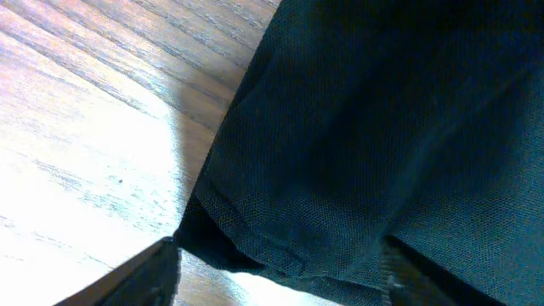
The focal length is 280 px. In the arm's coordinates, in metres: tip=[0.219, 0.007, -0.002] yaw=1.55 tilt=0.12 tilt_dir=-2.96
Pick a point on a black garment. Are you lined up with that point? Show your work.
Black garment: at (378, 143)
Where the gripper would land: (271, 250)
Offset right in the picture ≈ 0.033 m
Offset up in the picture ≈ 0.039 m
Picture right, in the arm's axes = (cos(yaw), sin(yaw)) = (cos(1.55), sin(1.55)) = (0.021, 1.000)
Picture up, in the arm's axes = (-sin(yaw), cos(yaw)) = (-1.000, 0.021)
Move = offset right × picture right + offset up × picture up = 0.033 × (0.021, 1.000) + 0.039 × (-1.000, 0.021) = (-0.038, 0.034) m
New position = tip + move = (0.219, 0.007) + (-0.038, 0.034) = (0.181, 0.041) m
Distance to move = √((-0.038)² + 0.034²) = 0.051 m
Lined up (within 0.02 m)? 0.051 ≥ 0.02, so no
